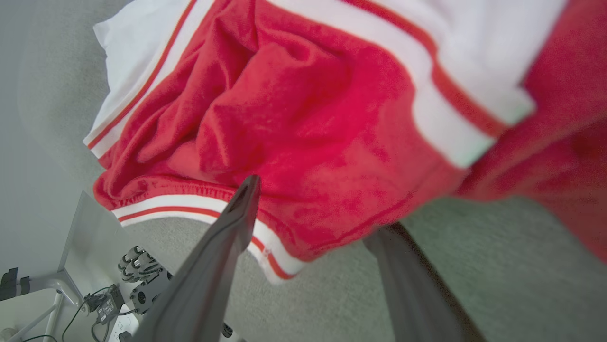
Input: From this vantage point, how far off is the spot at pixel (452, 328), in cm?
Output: around 5.2 cm
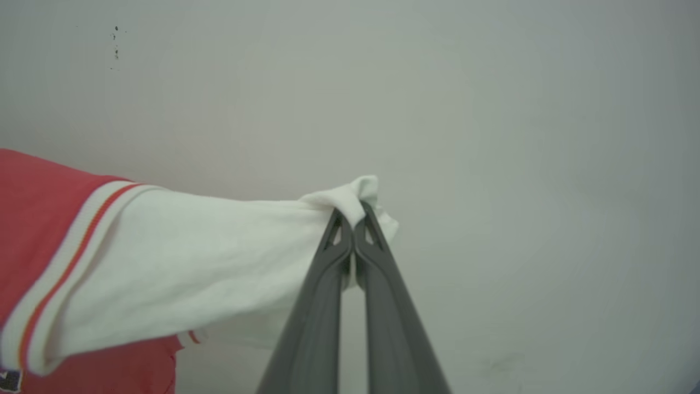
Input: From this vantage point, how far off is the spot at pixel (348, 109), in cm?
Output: around 33.5 cm
